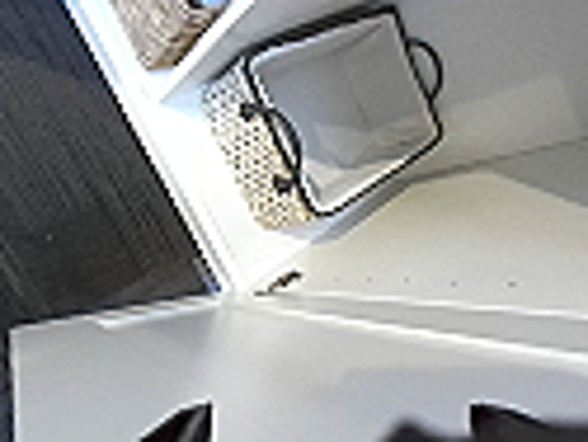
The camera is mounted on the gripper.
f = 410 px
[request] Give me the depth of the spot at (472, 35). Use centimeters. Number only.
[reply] 74.9
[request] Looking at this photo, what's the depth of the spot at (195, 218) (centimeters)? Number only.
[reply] 79.9
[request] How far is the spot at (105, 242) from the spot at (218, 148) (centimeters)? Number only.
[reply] 27.6
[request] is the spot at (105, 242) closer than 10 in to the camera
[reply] no
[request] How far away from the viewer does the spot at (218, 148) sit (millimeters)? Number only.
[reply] 795
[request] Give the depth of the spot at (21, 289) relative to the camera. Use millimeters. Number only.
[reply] 664
